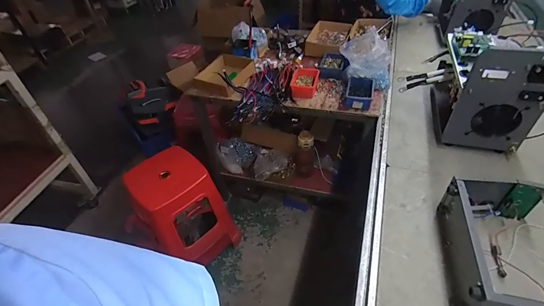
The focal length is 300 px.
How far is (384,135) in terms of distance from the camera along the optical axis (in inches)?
40.11

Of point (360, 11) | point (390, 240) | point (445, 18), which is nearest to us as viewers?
point (390, 240)

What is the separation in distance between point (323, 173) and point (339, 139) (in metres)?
0.205

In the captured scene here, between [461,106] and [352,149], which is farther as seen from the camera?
[352,149]

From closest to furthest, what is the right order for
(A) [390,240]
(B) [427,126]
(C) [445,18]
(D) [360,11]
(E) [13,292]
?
1. (E) [13,292]
2. (A) [390,240]
3. (B) [427,126]
4. (C) [445,18]
5. (D) [360,11]

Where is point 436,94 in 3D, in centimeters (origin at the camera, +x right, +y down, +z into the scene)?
(63.6, -22.6, 116.0)

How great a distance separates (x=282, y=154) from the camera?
1.440 metres

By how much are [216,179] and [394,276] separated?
116.6 centimetres

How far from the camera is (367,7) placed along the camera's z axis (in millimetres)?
1763

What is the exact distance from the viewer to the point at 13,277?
128 mm

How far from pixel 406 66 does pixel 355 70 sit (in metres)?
0.338

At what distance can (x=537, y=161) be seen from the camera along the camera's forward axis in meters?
0.853

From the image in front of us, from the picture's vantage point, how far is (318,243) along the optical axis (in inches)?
55.17

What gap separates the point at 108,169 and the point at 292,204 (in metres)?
1.250

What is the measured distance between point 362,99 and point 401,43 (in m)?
0.682

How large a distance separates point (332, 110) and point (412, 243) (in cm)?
55.4

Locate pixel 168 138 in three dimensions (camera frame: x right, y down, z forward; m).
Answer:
(-0.707, -0.100, 2.005)

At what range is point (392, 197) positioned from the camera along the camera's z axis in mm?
827

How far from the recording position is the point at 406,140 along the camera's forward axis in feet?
3.087

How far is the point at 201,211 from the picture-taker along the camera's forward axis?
1.275m

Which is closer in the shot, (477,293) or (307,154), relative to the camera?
(477,293)

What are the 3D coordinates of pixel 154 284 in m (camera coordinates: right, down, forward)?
(-0.086, 0.095, 0.213)
